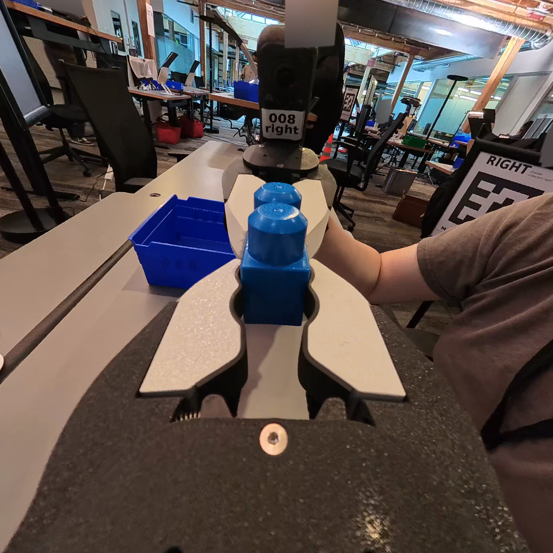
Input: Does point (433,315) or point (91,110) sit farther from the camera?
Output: I'd go with point (433,315).
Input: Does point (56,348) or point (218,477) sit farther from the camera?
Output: I'd go with point (56,348).
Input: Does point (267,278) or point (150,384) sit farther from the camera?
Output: I'd go with point (267,278).
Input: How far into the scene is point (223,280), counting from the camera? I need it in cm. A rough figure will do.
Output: 11 centimetres from the camera.
